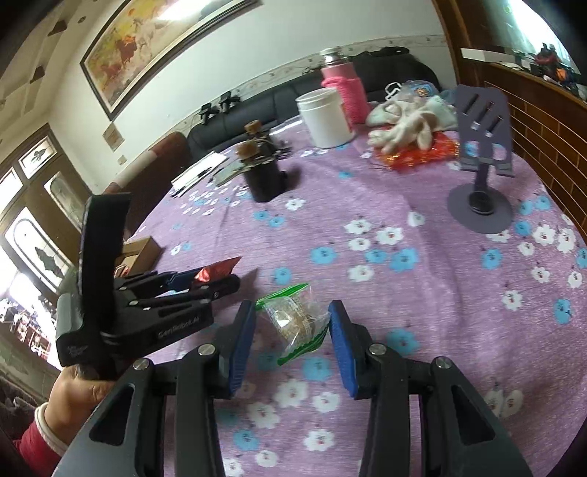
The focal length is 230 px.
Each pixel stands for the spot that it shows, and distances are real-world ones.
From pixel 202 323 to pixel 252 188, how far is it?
0.23 m

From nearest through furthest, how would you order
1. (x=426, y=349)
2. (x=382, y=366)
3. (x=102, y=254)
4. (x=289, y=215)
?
1. (x=382, y=366)
2. (x=102, y=254)
3. (x=426, y=349)
4. (x=289, y=215)

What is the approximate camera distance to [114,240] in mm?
100

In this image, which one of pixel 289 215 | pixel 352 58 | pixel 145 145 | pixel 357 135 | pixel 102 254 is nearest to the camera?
pixel 102 254

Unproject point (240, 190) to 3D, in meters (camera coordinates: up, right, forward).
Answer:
(0.109, -0.100, 0.417)

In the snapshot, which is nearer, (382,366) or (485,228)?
(382,366)

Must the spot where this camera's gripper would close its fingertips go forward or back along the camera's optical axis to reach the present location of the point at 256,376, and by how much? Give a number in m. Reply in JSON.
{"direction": "forward", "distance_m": 0.033}

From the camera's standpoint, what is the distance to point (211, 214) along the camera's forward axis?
38.8cm

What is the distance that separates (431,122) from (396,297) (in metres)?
0.28

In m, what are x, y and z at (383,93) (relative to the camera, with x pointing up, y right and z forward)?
(0.936, 0.557, 1.056)

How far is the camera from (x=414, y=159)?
246 mm

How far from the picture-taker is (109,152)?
6.231ft

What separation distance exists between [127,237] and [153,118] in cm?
122.2

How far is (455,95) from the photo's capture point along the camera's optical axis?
0.12 meters

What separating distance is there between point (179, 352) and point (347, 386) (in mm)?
208

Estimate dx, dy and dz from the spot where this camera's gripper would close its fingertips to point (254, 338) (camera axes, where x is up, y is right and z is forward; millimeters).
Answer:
(-45, -35, 59)

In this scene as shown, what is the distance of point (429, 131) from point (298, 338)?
0.33 metres

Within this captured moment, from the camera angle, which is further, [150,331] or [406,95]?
[406,95]

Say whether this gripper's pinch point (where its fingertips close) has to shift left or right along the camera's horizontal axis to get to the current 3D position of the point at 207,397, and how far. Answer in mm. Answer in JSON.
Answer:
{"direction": "left", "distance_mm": 28}

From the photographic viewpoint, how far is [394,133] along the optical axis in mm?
279

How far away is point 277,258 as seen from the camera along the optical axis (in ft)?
0.81

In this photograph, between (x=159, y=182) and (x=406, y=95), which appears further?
(x=159, y=182)

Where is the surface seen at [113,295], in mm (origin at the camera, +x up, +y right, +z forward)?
(-30, -110, 105)

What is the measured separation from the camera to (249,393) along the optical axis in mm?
152

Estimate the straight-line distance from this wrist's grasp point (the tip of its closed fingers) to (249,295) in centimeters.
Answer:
10.8

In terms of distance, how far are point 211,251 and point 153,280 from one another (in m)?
0.12

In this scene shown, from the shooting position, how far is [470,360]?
10.1cm
